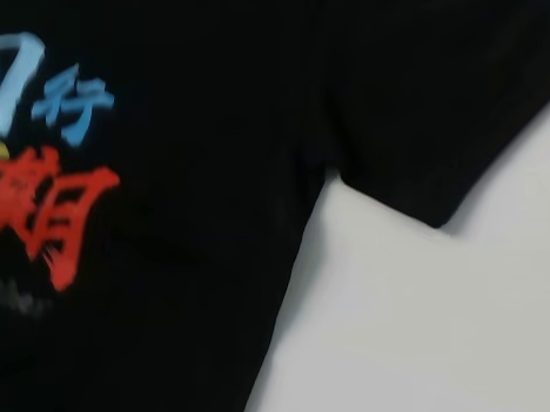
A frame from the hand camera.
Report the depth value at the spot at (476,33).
From where the picture was taken, the spot at (476,33) is about 38.4 cm away.

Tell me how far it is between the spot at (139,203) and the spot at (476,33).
The distance of the spot at (139,203) from the spot at (476,33) is about 20.1 cm.

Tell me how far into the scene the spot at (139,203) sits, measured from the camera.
The camera sees the spot at (139,203) at a depth of 37.6 cm.

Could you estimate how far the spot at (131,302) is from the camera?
The camera is separated from the spot at (131,302) by 36.1 cm.

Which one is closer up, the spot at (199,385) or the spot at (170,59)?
Checking the spot at (199,385) against the spot at (170,59), the one with less depth is the spot at (199,385).

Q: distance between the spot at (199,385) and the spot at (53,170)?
The spot at (53,170) lies at a distance from the spot at (199,385) of about 14.4 cm.

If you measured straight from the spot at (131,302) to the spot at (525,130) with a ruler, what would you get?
The actual distance between the spot at (131,302) and the spot at (525,130) is close to 21.9 cm.

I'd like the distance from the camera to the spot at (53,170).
The distance from the camera to the spot at (53,170) is 38.8 cm.

